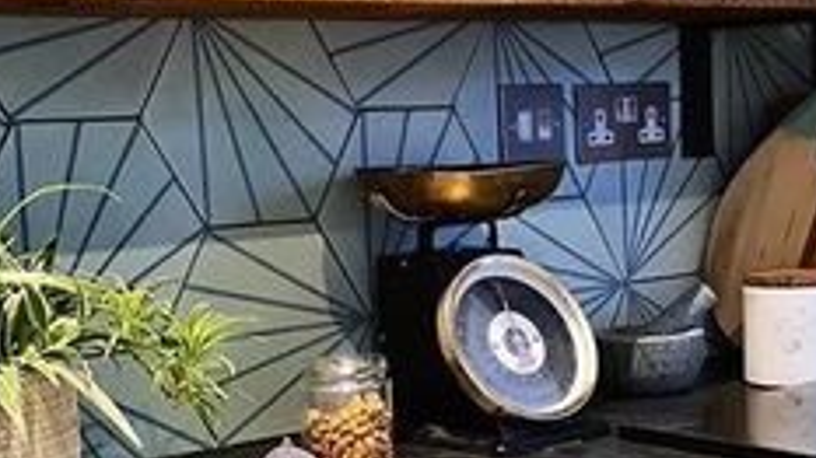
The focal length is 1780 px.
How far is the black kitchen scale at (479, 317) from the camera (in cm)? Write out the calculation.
Edges: (479, 165), (479, 435)
Actual size ≈ 28.7 cm
Size in the image = 435 - 165 = 270 px
Depth = focal length * actual size / size in the image = 1780 * 28.7 / 270 = 189.2 cm
